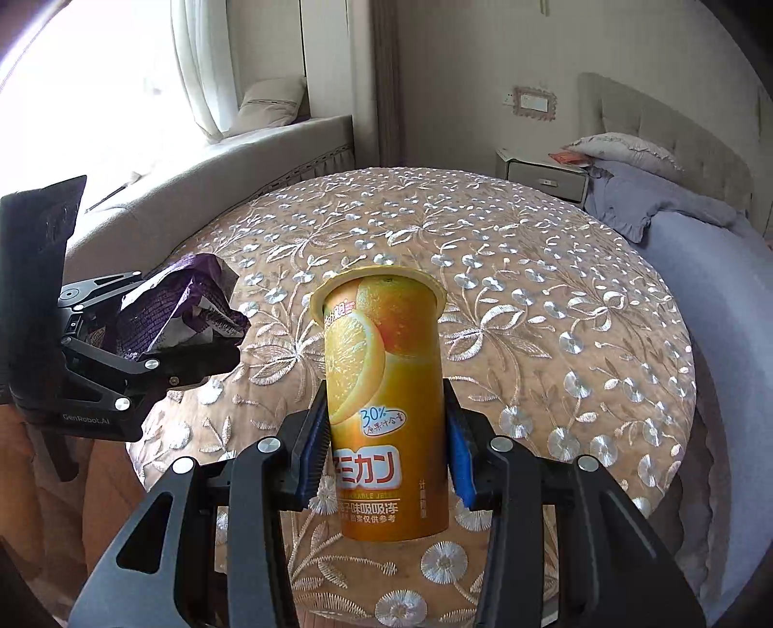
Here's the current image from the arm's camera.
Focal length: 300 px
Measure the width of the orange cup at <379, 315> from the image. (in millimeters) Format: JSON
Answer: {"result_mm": 38}
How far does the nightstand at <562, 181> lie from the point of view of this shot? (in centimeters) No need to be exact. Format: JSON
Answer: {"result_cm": 123}
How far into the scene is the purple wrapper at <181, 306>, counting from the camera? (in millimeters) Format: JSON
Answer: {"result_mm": 123}
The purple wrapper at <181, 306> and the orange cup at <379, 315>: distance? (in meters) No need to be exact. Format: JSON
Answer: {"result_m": 0.10}
